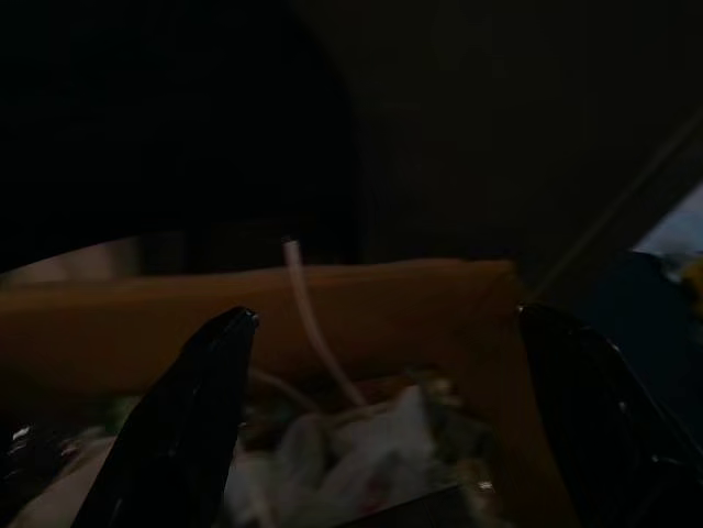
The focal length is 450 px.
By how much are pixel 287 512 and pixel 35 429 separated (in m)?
0.196

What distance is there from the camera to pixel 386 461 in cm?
34.0

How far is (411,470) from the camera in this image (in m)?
0.345

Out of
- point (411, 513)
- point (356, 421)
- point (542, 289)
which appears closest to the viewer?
point (411, 513)

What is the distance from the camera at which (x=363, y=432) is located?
35.2 cm

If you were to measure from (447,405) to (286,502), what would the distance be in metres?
0.237

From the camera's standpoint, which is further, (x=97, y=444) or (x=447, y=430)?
(x=447, y=430)

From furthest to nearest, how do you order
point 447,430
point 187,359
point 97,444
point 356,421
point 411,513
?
point 447,430
point 356,421
point 97,444
point 411,513
point 187,359

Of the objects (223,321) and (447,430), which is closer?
(223,321)

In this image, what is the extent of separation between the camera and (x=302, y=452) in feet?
1.136

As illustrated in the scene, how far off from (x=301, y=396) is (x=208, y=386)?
35.9cm

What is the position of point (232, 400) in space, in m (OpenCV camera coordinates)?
(-0.025, 0.027, 0.088)

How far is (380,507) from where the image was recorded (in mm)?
259

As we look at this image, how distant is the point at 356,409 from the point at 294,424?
0.053 meters

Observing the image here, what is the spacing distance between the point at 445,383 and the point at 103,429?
0.338m

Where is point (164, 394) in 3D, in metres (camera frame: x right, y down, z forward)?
(-0.033, 0.022, 0.076)

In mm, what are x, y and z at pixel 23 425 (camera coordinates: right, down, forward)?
(-242, 117, 323)

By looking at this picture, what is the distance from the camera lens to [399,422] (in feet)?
1.216

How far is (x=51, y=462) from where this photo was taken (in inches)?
12.41

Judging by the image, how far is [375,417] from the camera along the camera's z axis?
1.211 feet

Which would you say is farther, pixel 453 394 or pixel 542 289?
pixel 542 289

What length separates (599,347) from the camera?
8.5cm

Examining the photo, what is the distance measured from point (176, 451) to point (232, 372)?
0.025 meters
